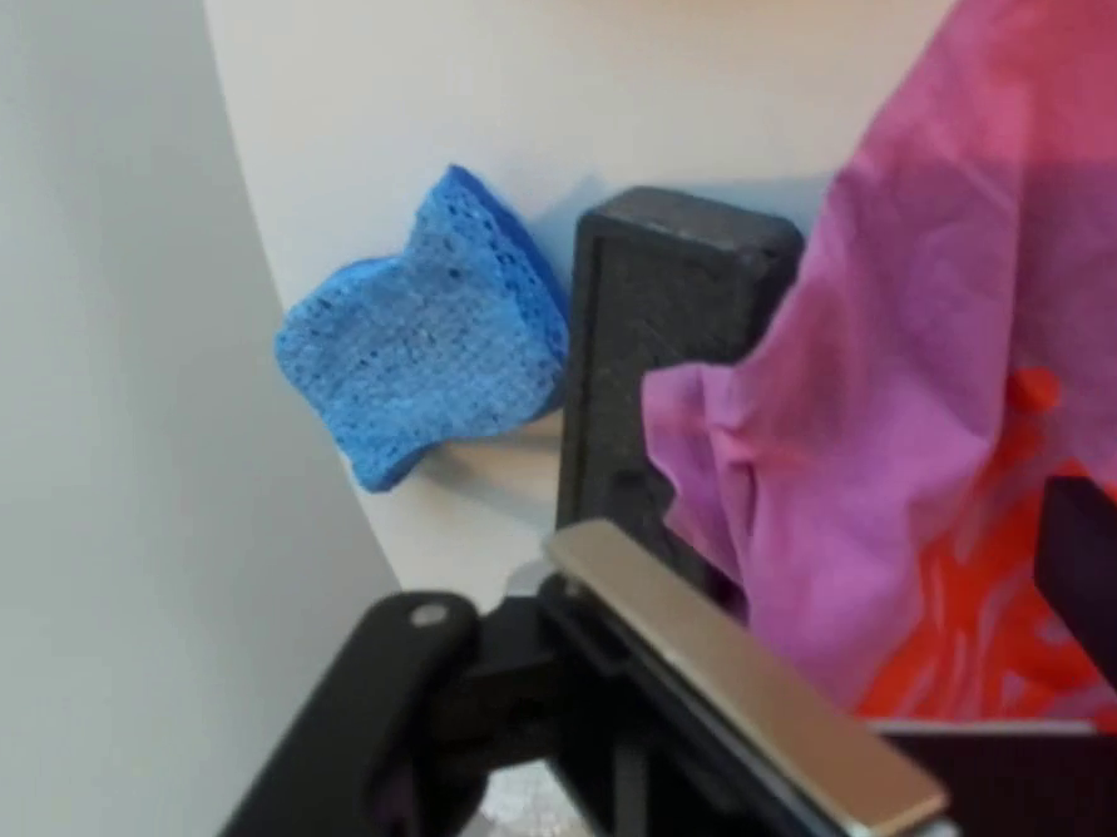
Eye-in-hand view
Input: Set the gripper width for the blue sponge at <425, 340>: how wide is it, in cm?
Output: 6.3 centimetres
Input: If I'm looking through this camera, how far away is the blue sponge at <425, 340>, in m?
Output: 0.274 metres
